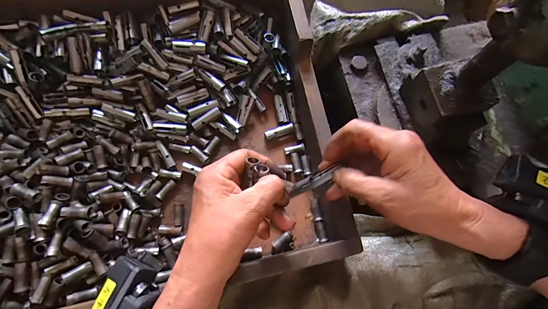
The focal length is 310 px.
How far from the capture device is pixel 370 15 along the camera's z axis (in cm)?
38.1

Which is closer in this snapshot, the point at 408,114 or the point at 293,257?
the point at 293,257

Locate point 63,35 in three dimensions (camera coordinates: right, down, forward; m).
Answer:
(-0.226, -0.128, 0.332)

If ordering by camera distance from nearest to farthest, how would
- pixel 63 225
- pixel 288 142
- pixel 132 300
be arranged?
pixel 132 300 < pixel 63 225 < pixel 288 142

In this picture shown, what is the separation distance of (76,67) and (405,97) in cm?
36.5

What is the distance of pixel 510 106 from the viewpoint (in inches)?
14.43

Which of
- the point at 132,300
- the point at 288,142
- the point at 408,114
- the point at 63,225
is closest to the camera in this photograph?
the point at 132,300

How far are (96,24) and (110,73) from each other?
0.05 metres

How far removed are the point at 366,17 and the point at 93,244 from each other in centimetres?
39.1

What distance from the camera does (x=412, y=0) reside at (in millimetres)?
399

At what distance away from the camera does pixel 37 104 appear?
33.6 centimetres

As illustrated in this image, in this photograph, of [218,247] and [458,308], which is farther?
[458,308]

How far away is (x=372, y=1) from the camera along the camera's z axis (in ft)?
1.32

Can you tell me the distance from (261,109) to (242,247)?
7.72 inches

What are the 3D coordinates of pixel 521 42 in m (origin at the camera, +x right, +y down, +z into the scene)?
(0.157, -0.071, 0.197)

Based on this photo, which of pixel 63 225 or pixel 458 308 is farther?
pixel 458 308

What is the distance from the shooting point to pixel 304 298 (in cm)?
34.0

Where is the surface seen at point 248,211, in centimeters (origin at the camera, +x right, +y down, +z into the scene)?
(-1.9, 4.4, 23.7)

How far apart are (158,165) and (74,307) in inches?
6.09

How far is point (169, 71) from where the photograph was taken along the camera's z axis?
36.8 cm

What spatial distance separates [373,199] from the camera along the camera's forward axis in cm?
25.1

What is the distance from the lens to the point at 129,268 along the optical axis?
0.777ft

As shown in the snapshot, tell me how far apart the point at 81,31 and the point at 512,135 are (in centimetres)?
49.8
